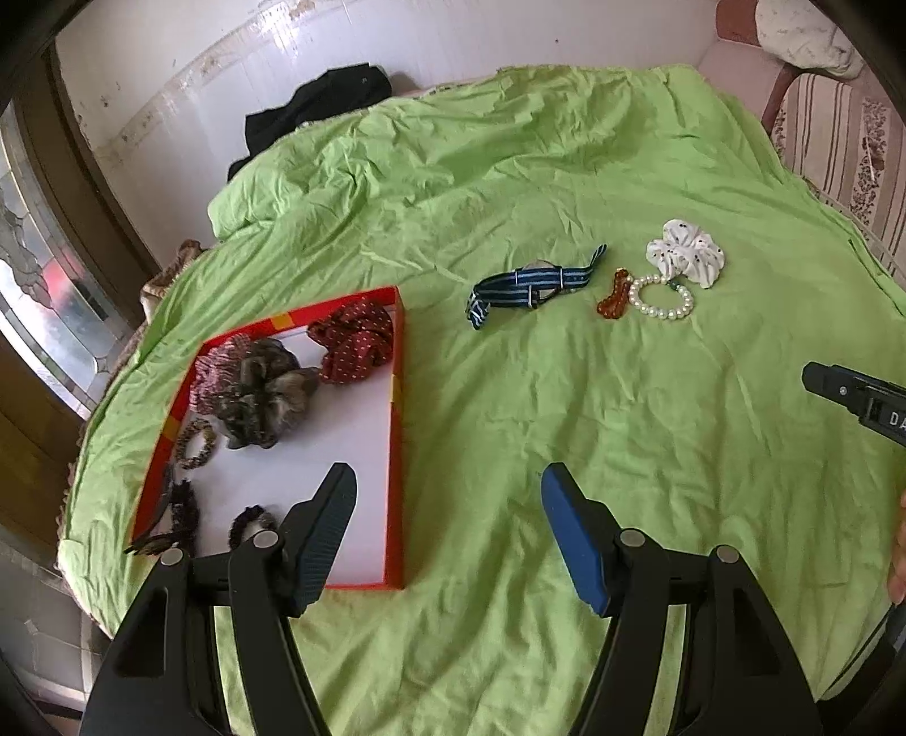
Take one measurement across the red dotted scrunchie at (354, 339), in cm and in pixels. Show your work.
Real size ≈ 6.3 cm
Opposite edges: (325, 349), (393, 327)
Apparent size = √((393 - 325)² + (349 - 327)²) = 71 px
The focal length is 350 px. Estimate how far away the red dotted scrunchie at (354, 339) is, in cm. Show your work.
Distance from the camera = focal length × real size / apparent size = 350 × 6.3 / 71 = 31.1 cm
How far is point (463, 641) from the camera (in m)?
0.148
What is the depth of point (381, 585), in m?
0.160
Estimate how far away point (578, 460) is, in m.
0.209
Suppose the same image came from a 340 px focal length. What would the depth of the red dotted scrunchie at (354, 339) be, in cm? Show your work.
Distance from the camera = focal length × real size / apparent size = 340 × 6.3 / 71 = 30.2 cm
